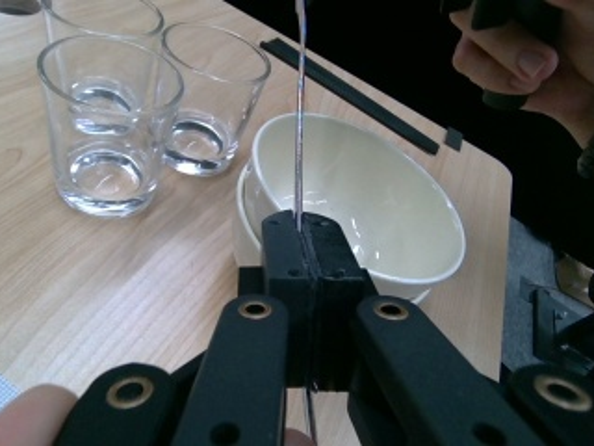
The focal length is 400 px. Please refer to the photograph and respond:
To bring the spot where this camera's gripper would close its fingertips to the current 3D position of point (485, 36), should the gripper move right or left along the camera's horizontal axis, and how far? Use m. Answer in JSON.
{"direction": "right", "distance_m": 0.096}

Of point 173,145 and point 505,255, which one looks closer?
point 173,145

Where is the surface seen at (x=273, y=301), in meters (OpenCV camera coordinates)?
(-0.004, 0.015, 0.075)

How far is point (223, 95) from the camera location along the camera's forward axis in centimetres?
25.1

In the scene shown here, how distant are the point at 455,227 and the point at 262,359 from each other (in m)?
0.189

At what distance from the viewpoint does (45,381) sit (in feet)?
0.570

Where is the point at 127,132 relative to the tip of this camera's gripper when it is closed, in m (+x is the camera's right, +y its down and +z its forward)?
(-0.086, -0.052, 0.083)

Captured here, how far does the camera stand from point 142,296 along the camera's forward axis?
220 millimetres

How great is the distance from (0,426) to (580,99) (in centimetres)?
30.1

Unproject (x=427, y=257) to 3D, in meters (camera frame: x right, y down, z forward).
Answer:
(0.071, 0.019, 0.229)

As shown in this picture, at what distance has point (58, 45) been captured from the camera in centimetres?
20.1

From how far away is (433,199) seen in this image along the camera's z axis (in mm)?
245

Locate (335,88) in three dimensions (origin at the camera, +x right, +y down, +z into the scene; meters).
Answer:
(0.043, -0.157, 0.472)

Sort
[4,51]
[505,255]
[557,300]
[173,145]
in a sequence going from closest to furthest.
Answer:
[173,145] < [4,51] < [505,255] < [557,300]

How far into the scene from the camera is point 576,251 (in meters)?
1.442

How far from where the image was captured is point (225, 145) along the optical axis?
291mm

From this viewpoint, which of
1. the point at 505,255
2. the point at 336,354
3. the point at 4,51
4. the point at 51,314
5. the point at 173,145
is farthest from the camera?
the point at 505,255

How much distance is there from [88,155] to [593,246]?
1.608m

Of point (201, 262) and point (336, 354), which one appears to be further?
point (201, 262)

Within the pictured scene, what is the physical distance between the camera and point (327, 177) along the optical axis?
0.874 feet

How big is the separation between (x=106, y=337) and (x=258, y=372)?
0.560ft

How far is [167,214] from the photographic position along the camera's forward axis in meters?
0.264

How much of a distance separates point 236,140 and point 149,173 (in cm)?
8.2

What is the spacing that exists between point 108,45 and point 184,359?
183 mm

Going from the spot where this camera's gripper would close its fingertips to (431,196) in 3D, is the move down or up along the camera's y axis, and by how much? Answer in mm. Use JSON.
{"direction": "up", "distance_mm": 22}

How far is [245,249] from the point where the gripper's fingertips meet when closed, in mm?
93
